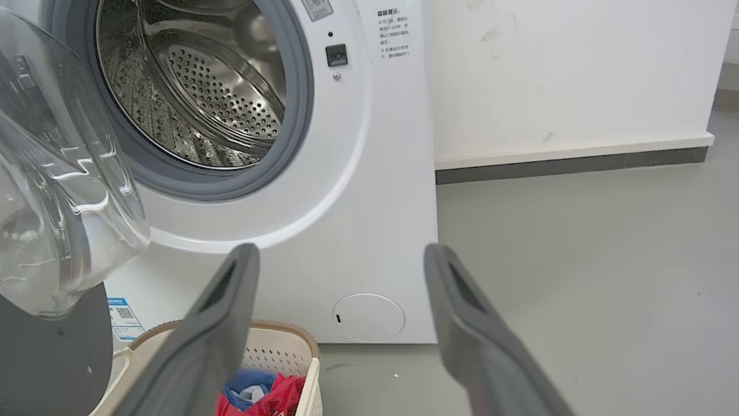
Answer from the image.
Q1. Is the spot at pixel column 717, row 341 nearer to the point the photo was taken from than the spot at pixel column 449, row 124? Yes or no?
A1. Yes.

